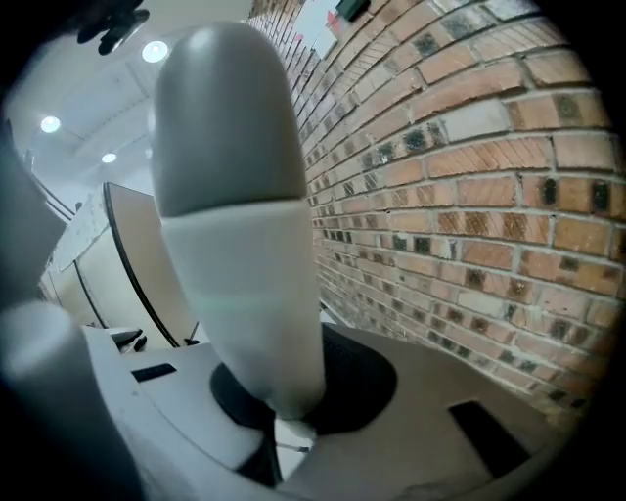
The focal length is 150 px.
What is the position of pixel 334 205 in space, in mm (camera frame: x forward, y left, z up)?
(591, -106, 176)

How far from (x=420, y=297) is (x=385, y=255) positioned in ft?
0.544

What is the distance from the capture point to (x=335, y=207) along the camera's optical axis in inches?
23.03

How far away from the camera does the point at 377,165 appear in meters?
0.341

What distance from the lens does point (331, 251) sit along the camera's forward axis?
773 mm

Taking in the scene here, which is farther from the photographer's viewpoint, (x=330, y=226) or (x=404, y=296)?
(x=330, y=226)

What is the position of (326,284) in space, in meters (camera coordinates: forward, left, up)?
(1.021, -0.126, -0.252)

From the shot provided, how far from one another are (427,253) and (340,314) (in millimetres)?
808

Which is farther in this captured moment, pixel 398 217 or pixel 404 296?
pixel 404 296

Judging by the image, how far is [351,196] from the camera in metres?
0.478

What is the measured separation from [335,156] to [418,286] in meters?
0.491

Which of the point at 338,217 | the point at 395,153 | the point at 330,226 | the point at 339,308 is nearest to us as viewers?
the point at 395,153

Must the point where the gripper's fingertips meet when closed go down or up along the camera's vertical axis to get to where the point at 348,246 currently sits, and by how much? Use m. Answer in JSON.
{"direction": "up", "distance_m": 0.064}

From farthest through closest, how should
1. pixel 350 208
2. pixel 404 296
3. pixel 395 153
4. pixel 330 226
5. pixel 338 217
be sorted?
pixel 330 226 > pixel 338 217 > pixel 350 208 > pixel 404 296 > pixel 395 153

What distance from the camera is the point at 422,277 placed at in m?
0.341

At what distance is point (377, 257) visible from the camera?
48.1 centimetres

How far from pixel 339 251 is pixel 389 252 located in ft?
0.959

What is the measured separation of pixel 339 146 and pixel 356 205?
0.207 meters

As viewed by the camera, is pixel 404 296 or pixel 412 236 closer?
pixel 412 236

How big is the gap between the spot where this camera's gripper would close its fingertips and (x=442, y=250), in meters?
0.354

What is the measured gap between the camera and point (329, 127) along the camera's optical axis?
0.418 metres

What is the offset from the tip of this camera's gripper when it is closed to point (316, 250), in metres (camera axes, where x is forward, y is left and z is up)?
(0.846, -0.059, 0.038)

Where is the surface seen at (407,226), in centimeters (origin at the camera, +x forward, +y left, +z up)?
(33.6, -25.4, 5.7)

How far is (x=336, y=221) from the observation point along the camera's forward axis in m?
0.619

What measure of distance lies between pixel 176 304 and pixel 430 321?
2.138 metres

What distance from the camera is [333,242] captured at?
0.717 meters
